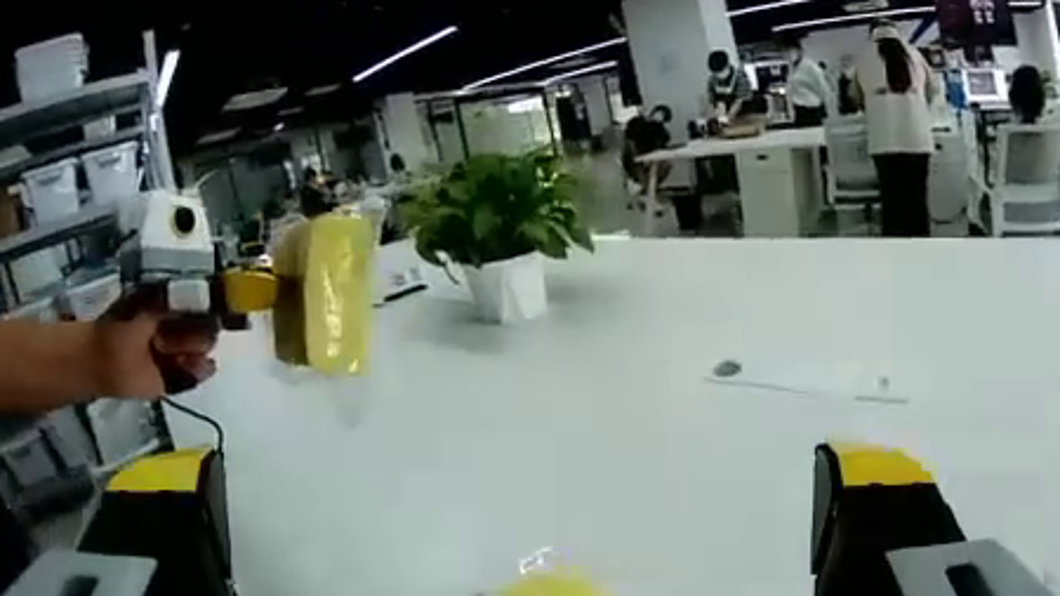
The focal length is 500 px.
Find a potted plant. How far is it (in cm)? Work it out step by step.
Pixel: (502, 210)
Edge pixels: (461, 268), (564, 168)
Size in the image = sqrt((564 - 461)^2 + (268 - 168)^2) = 144 px
Real size: about 26.0 cm
Depth = focal length * real size / size in the image = 500 * 26.0 / 144 = 90.3 cm
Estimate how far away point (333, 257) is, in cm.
26.0
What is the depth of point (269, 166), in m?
5.134
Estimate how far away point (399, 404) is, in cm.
69.2
